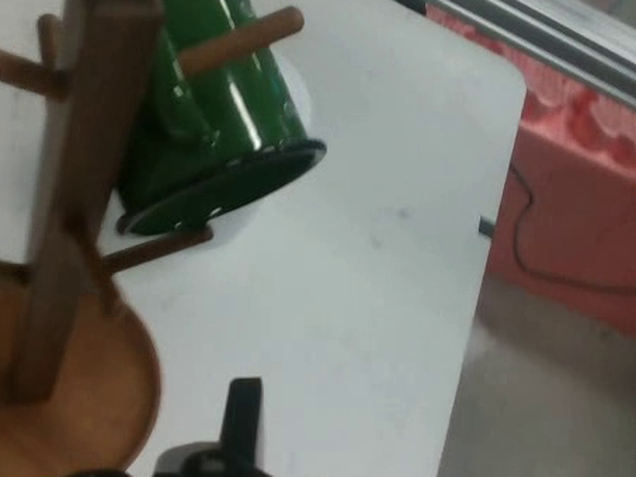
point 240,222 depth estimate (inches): 23.0
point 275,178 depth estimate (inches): 14.1
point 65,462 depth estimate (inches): 18.3
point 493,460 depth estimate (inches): 47.7
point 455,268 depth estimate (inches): 25.9
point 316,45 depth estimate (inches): 29.1
